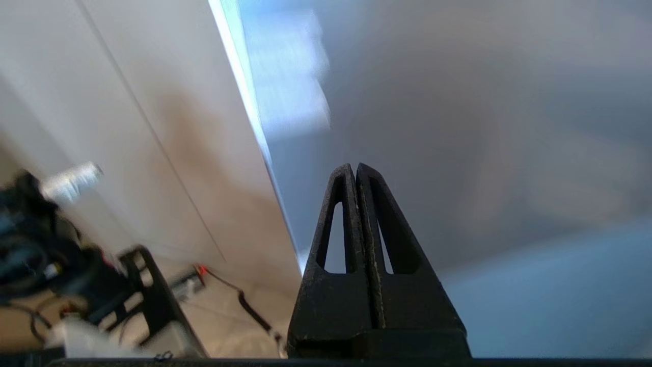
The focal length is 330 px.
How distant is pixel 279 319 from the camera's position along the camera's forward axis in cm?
119.8
